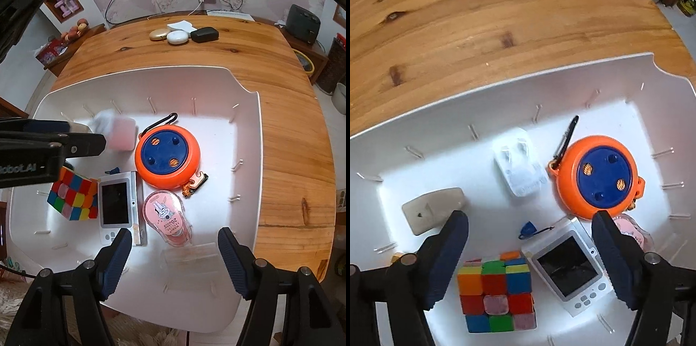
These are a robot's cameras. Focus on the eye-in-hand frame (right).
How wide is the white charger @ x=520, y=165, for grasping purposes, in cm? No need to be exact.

Somewhere near 4 cm.

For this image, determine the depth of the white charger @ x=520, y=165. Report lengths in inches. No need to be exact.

8 in, roughly.

